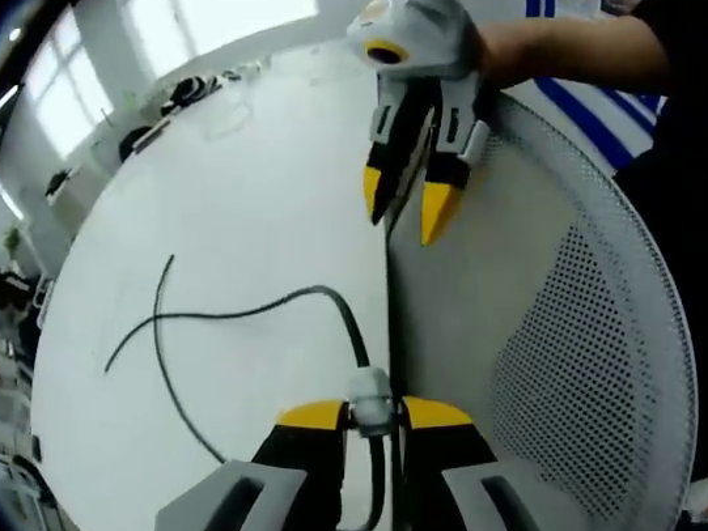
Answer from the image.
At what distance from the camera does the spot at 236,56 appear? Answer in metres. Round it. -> About 1.61 metres.
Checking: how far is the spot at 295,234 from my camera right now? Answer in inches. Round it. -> The camera is 16 inches from the spot at 295,234.
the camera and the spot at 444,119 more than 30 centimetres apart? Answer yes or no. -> no
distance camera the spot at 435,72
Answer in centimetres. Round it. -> Estimated at 15 centimetres.
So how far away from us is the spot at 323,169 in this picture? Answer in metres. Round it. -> That's 0.49 metres.
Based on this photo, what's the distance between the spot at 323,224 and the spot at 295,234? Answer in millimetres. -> 47 millimetres
